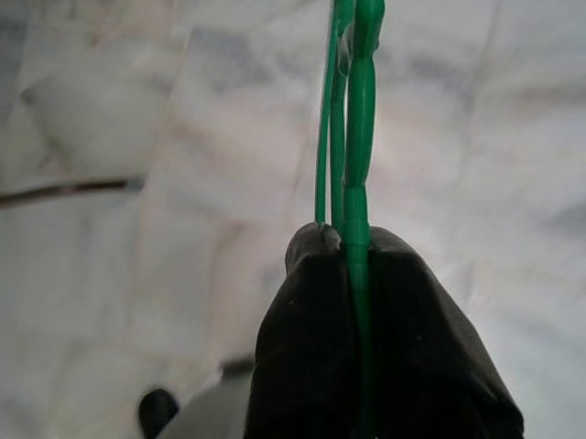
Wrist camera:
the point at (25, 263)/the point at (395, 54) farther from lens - the point at (25, 263)
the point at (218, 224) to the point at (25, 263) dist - 44 cm
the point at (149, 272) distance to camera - 65 cm
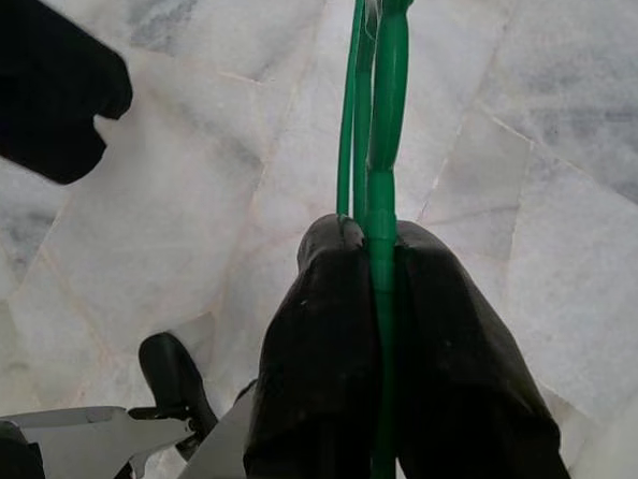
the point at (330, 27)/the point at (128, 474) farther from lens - the point at (330, 27)
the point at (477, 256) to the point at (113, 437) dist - 51 cm
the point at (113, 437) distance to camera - 41 cm
